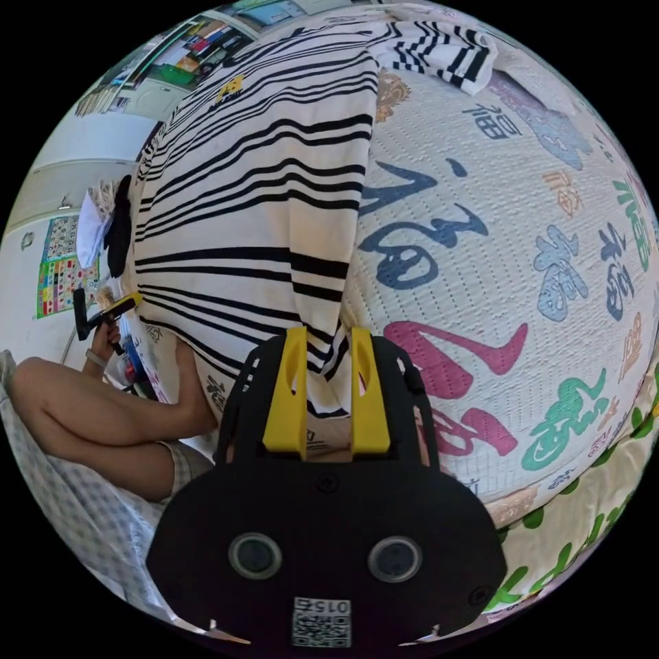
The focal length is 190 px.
Looking through the camera, point (417, 281) is about 12.1 centimeters away.
In the real scene, point (433, 393) and point (419, 222) are separated by 12.7 centimeters, point to point.
The estimated distance from point (291, 316) to point (272, 270) is 4.3 centimeters.
From the viewpoint of this photo, point (419, 222) is 10.9 centimeters away.
Comparing point (272, 270) and point (171, 421), the more distant object is point (171, 421).
Measured from the camera, point (433, 393) is 13.7 centimeters away.
Straight-line distance, point (171, 421) to point (245, 287): 28.4 centimeters.
The distance between the lens and point (245, 287) is 17.6 centimeters.
